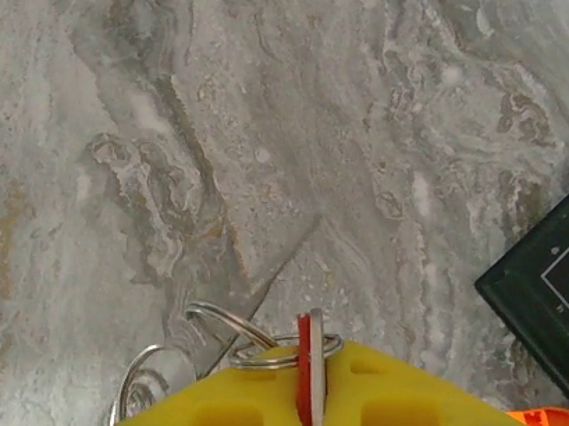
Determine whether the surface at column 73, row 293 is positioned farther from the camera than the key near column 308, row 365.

Yes.

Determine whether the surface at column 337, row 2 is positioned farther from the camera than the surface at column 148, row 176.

Yes.

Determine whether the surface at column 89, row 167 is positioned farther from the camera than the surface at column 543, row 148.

No.

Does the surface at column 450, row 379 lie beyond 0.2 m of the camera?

Yes.

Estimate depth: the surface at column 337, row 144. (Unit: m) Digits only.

0.381

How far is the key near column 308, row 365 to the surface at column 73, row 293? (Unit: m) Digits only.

0.271

